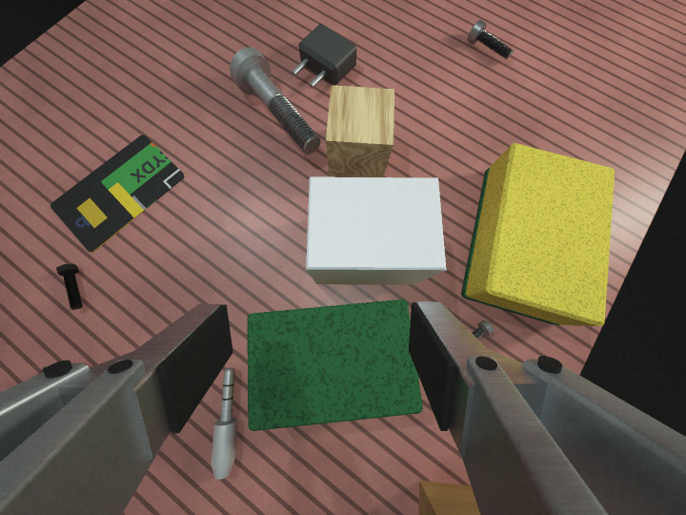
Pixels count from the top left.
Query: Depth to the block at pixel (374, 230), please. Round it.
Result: 13 cm
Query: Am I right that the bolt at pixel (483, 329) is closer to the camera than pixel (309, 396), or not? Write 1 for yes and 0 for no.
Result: 0
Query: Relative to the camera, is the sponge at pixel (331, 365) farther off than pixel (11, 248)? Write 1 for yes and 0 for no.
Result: 0
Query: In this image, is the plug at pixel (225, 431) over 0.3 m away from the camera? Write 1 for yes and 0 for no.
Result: 0
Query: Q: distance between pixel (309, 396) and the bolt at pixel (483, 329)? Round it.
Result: 12 cm
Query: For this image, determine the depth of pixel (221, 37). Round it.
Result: 23 cm
